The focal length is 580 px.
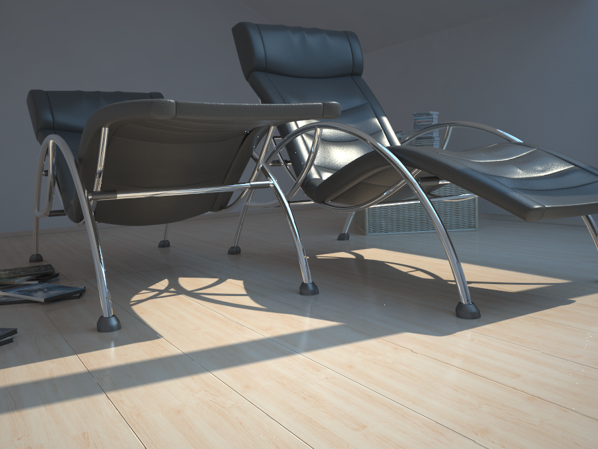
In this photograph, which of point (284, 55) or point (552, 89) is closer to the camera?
point (284, 55)

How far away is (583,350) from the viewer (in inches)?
59.3

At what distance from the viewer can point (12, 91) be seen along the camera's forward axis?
15.0 ft

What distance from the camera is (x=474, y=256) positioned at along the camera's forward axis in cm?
293

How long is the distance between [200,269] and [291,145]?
2.46 feet

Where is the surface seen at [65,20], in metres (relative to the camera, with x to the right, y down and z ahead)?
(-1.91, -1.67, 4.73)

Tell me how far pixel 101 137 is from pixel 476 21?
3458mm

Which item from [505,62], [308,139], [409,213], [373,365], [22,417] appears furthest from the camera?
[505,62]

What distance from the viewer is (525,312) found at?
187 cm

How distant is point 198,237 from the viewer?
13.6ft

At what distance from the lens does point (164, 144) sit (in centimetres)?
216

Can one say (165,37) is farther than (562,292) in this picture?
Yes

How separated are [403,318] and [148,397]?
2.86ft

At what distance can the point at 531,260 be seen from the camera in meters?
2.77

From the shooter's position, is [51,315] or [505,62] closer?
[51,315]

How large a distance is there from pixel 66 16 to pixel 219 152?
318 cm

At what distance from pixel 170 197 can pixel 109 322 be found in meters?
0.77

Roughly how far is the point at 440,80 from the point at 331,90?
77.4 inches

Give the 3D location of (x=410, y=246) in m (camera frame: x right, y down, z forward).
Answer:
(0.63, 0.12, 3.33)

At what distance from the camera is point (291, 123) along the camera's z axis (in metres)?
2.83

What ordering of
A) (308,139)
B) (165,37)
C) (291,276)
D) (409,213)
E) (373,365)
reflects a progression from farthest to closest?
1. (165,37)
2. (409,213)
3. (308,139)
4. (291,276)
5. (373,365)

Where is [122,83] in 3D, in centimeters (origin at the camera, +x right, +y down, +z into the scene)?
(-153, -122, 501)

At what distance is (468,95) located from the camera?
460cm
